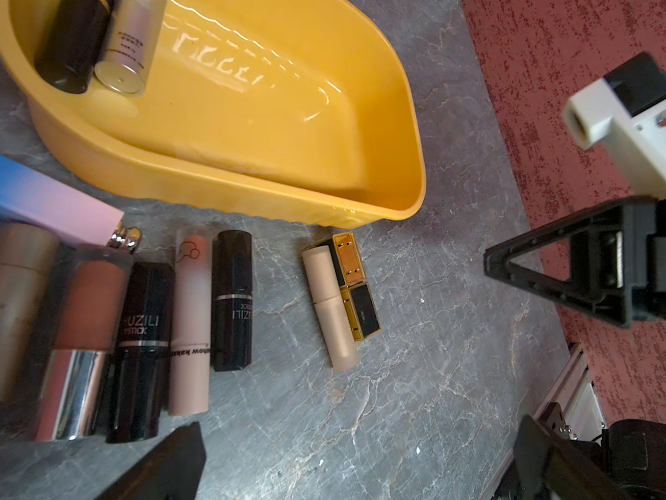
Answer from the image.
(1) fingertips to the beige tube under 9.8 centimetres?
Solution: No.
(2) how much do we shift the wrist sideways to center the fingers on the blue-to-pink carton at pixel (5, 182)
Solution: 14.5 centimetres to the left.
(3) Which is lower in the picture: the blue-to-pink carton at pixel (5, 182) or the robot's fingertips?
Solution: The robot's fingertips.
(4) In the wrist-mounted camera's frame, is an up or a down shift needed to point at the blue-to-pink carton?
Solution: Up.
